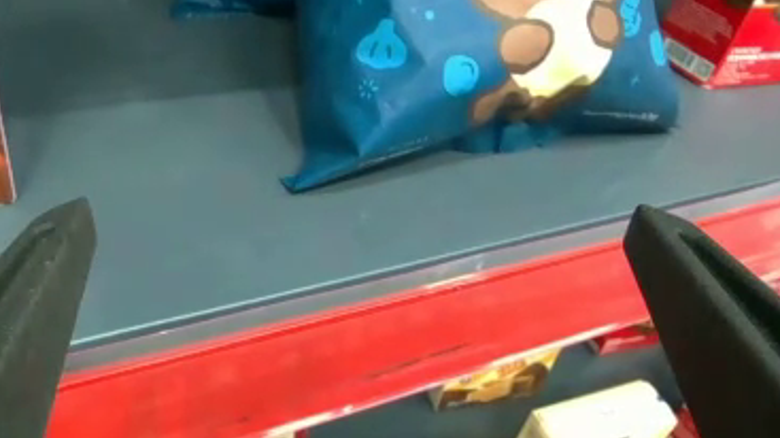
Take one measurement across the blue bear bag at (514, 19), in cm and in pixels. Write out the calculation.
True size ≈ 15.1 cm
Endpoints: (299, 27), (656, 15)
Apparent size = √((656 − 299)² + (27 − 15)²) = 357 px
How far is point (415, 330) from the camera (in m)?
0.247
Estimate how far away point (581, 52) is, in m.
0.277
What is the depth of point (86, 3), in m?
0.396
